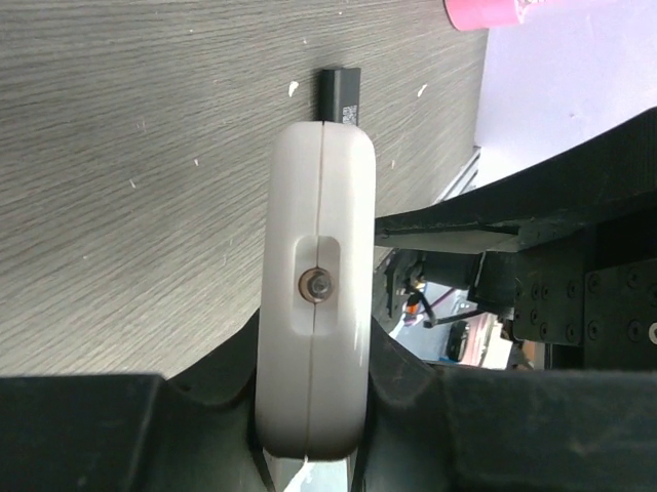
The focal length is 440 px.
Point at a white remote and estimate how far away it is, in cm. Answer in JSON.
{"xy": [317, 278], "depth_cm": 6.8}
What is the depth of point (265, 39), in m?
0.221
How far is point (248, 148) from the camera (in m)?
0.228
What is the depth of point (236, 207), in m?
0.231
